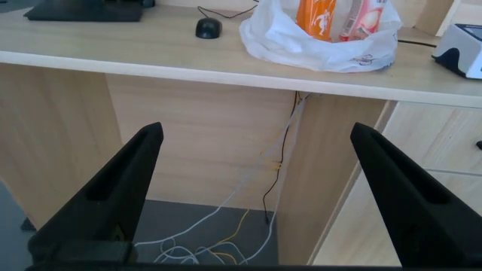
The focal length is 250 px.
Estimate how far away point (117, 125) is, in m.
0.990
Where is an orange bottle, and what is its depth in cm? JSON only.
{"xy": [313, 19], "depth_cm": 40.2}
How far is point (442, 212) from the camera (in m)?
0.078
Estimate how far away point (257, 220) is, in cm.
118.1
